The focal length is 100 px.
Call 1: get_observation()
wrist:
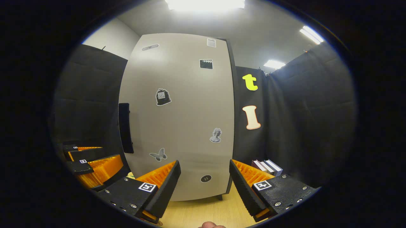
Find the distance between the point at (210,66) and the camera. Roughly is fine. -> 0.30 meters.
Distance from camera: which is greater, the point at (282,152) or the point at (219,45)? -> The point at (282,152).
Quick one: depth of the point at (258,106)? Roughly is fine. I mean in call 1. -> 1.01 meters.
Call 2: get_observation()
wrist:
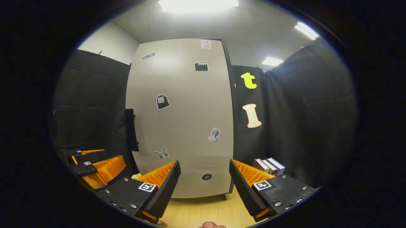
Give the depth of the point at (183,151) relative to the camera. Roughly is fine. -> 0.31 meters.
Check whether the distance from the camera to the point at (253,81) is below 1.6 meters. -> Yep.
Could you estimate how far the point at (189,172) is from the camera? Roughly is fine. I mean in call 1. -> 0.29 meters.
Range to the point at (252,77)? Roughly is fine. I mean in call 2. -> 1.15 meters.
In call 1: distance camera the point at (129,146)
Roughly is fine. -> 0.22 meters.
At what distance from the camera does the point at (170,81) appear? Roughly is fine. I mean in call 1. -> 0.26 meters.
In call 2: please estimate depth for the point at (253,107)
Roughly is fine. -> 1.00 meters.
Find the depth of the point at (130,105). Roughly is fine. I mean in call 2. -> 0.28 meters.
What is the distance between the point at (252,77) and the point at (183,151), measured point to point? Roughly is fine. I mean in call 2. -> 1.33 meters.
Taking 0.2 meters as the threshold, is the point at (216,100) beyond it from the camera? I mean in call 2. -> Yep.
